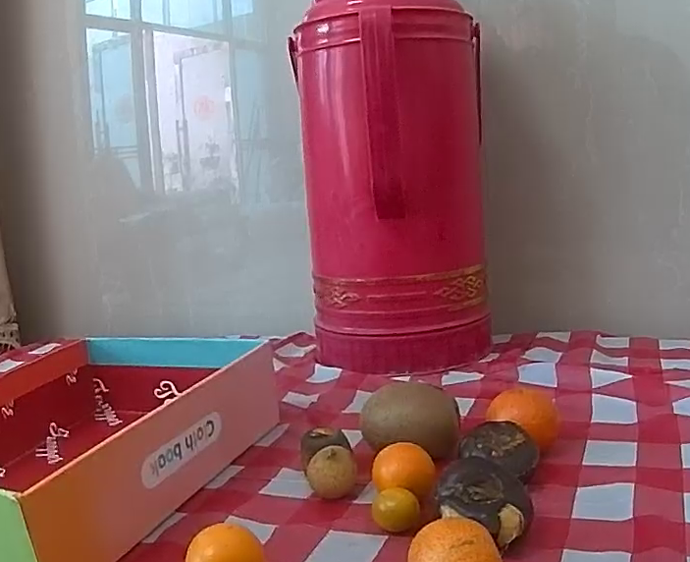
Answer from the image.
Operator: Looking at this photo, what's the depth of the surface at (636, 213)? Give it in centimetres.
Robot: Approximately 62.1 cm.
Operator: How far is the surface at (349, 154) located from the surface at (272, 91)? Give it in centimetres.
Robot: About 22.7 cm apart.
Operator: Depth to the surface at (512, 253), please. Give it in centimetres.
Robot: Close to 66.9 cm.
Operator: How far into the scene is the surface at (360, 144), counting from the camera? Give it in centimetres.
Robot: 53.8 cm or so.
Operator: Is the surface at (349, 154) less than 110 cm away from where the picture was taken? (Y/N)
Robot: Y
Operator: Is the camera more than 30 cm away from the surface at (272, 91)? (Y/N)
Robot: Y
